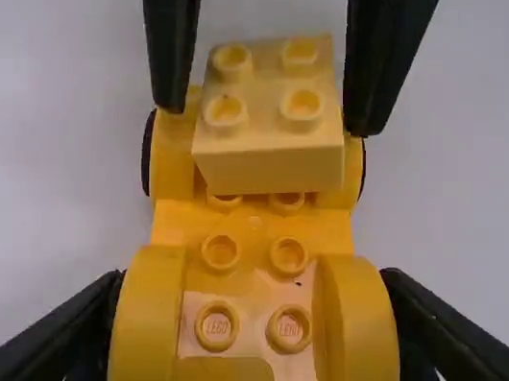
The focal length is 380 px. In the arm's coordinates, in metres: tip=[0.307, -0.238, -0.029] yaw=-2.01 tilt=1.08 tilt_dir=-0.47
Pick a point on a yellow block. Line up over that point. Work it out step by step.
Yellow block: pixel (269, 131)
Spot straight below the gripper: (253, 290)
Offset right in the image ~ 0.002 m
Offset up in the image ~ 0.023 m
Image right, in the arm's axes = (cos(yaw), sin(yaw)) = (cos(-2.01), sin(-2.01)) = (-0.425, -0.905)
Image up, in the arm's axes = (-sin(yaw), cos(yaw)) = (0.905, -0.425)
Move = offset right * image right + offset up * image up = 0.002 * (-0.425, -0.905) + 0.023 * (0.905, -0.425) = (0.020, -0.012) m
Target = tip + move = (0.307, -0.238) + (0.020, -0.012) = (0.327, -0.250) m
Length of the move = sqrt(0.020**2 + (-0.012)**2) = 0.023 m
Lined up already (within 0.02 m)? 0.023 >= 0.02, so no
